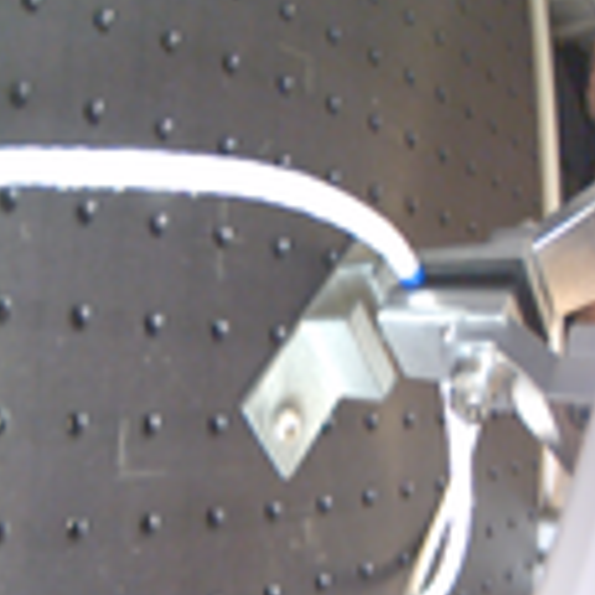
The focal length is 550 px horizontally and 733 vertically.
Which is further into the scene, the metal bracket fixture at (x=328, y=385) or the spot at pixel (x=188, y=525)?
metal bracket fixture at (x=328, y=385)
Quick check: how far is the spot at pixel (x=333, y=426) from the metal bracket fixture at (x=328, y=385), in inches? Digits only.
0.6
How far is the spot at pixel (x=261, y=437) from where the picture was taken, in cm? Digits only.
19.1
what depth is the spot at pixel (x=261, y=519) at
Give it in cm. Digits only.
19.1
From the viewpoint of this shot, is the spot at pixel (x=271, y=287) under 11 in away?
Yes
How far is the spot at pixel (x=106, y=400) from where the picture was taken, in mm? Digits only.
159
